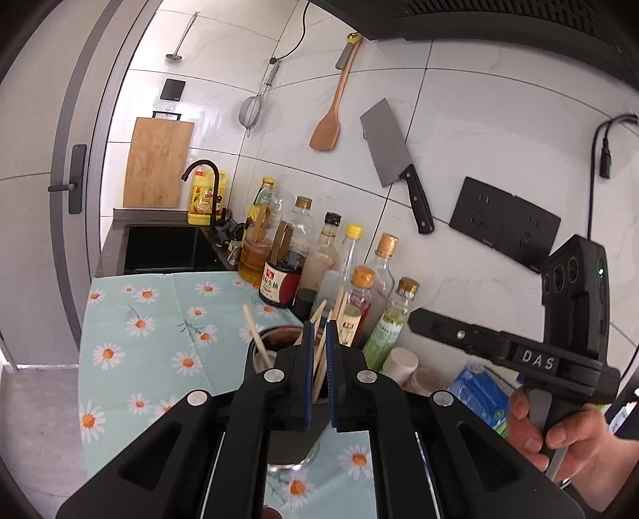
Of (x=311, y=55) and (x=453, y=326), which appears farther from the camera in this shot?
(x=311, y=55)

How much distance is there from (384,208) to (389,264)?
0.109 m

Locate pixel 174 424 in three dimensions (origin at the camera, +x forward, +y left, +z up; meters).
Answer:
(0.053, 0.044, -0.047)

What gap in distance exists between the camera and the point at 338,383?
0.252 ft

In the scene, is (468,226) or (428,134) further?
(428,134)

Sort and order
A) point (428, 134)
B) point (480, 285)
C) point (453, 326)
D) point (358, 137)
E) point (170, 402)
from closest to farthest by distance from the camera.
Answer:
1. point (453, 326)
2. point (170, 402)
3. point (480, 285)
4. point (428, 134)
5. point (358, 137)

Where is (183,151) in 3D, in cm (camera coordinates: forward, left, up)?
(79.5, 55.3, 46.5)

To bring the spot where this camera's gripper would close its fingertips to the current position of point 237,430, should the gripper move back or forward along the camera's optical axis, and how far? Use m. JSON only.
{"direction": "back", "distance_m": 0.076}

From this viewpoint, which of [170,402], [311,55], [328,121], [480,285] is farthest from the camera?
[311,55]

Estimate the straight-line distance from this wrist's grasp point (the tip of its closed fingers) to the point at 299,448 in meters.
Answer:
0.182

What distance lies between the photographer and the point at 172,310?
43.9 centimetres

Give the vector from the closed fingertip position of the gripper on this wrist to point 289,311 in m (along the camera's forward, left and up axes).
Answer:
(0.448, 0.075, -0.072)

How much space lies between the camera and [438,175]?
369mm

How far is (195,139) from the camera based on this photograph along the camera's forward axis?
2.693 feet

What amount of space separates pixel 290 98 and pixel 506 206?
72.8cm

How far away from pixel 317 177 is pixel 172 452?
621mm

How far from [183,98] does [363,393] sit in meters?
1.092

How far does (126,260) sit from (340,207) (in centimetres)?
61.4

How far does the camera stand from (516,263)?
0.281 meters

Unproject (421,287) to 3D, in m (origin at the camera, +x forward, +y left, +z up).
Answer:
(0.407, -0.177, -0.036)

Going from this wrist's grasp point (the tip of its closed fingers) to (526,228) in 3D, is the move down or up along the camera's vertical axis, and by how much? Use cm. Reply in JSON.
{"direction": "up", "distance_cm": 9.1}

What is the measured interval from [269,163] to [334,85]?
1.150 ft

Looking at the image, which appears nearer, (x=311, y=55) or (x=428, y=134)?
(x=428, y=134)

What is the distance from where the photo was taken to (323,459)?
0.261 meters

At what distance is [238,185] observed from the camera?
0.973m

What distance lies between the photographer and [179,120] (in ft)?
2.376

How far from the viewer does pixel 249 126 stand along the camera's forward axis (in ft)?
2.686
